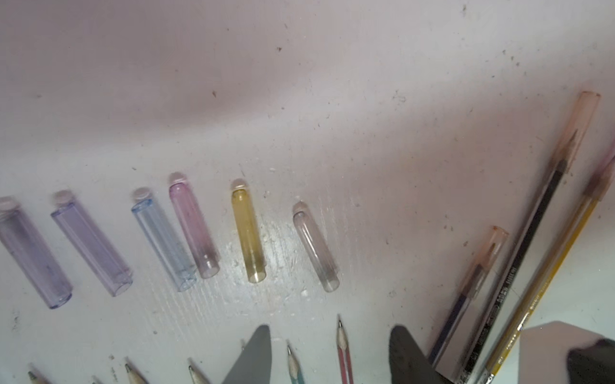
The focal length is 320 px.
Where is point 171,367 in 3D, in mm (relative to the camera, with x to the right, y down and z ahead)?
(-76, 93, 197)

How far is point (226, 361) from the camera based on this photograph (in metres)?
0.202

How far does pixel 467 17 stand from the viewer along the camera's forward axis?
153 millimetres

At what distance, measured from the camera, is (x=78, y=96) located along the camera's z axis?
0.143 meters

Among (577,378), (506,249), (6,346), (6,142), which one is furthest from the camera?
(506,249)

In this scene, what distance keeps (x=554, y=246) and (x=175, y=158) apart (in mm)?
244

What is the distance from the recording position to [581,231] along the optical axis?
21.1 centimetres

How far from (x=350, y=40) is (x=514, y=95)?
0.100 metres

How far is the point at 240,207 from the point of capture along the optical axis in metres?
0.167

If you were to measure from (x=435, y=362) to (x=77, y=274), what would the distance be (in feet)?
0.728

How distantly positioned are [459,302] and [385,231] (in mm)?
79

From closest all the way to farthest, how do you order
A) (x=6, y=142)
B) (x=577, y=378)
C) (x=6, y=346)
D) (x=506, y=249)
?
(x=577, y=378) < (x=6, y=142) < (x=6, y=346) < (x=506, y=249)

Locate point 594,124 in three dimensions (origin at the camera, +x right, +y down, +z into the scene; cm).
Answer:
(17.9, -3.9, 18.5)

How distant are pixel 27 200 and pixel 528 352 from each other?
23.5cm

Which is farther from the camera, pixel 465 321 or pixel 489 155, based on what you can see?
pixel 465 321

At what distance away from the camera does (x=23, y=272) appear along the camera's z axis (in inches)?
6.25

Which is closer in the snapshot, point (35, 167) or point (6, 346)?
point (35, 167)

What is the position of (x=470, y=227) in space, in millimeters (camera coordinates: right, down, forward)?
(102, 21, 196)

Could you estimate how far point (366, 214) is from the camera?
0.598 ft

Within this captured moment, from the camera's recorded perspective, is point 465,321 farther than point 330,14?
Yes

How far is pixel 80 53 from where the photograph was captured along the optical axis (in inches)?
5.40

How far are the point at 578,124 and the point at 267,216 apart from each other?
0.619 ft

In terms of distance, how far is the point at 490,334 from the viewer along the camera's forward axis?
0.756 ft
